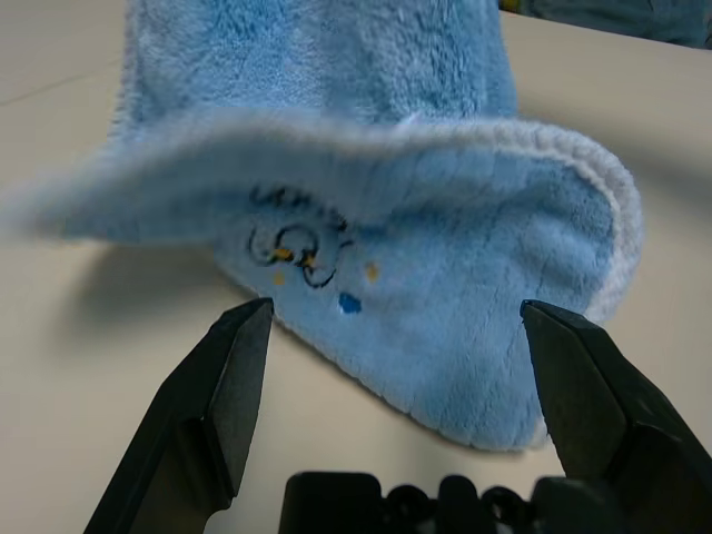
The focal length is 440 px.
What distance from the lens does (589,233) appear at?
161 mm

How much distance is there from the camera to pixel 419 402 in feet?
0.62

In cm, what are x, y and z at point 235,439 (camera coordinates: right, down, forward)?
(-2.5, 3.4, 8.7)

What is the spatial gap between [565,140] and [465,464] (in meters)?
0.13

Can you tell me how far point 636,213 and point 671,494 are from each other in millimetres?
116

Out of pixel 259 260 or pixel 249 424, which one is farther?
pixel 259 260

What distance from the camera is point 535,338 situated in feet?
0.36

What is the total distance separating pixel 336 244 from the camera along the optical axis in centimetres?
21.3

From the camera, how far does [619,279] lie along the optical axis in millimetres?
157

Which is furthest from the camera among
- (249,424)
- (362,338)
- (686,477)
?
(362,338)

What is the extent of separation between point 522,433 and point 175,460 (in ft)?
0.46

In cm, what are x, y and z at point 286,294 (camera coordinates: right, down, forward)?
(-3.6, 1.2, 21.9)

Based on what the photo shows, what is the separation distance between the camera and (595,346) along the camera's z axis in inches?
3.51

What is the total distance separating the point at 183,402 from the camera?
0.251ft

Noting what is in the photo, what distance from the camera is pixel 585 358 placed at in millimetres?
87

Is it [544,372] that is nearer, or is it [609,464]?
[609,464]

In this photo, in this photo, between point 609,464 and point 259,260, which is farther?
point 259,260

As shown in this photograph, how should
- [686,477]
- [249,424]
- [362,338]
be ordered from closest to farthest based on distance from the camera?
[686,477], [249,424], [362,338]

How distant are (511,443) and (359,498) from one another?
0.13m

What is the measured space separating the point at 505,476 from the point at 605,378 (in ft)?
0.40

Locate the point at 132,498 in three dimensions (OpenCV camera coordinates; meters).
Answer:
(-0.031, 0.032, 0.061)

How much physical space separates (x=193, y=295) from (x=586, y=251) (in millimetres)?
194

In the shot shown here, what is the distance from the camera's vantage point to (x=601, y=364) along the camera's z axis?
0.276 feet
